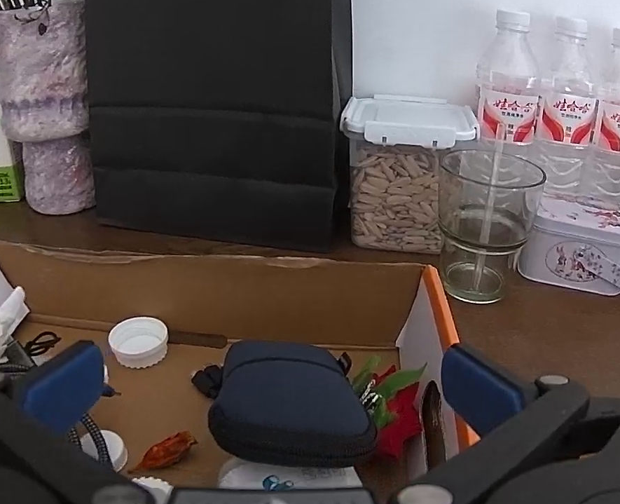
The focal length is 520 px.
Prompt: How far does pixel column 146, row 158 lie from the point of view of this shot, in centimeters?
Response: 48.9 centimeters from the camera.

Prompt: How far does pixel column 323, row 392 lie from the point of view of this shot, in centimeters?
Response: 22.6 centimeters from the camera.

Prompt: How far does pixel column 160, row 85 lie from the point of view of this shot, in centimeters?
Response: 45.5 centimeters from the camera.

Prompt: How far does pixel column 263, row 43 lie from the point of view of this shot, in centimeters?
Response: 41.3 centimeters from the camera.

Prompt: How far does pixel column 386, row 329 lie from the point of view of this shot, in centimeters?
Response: 35.1 centimeters from the camera.

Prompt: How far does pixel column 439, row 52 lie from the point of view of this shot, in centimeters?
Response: 49.1 centimeters from the camera.

